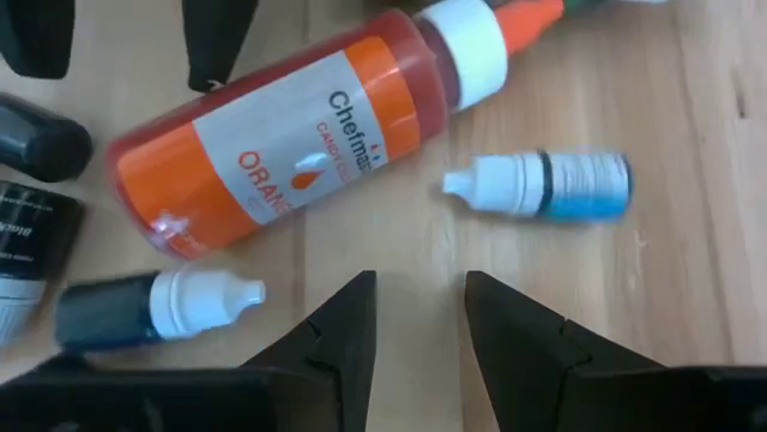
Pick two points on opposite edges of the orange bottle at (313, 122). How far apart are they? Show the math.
Actual size: about 9.6 cm
Endpoints: (129, 211), (503, 31)
Size in the image = sqrt((503 - 129)^2 + (211 - 31)^2) = 415 px
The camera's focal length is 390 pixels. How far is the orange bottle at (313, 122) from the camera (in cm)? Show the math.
Distance from the camera = focal length * actual size / size in the image = 390 * 9.6 / 415 = 9.0 cm
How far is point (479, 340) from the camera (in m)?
0.09
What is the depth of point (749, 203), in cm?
11.9
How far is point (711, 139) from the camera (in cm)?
12.2
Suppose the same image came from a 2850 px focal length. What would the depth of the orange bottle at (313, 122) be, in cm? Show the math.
Distance from the camera = focal length * actual size / size in the image = 2850 * 9.6 / 415 = 65.9 cm
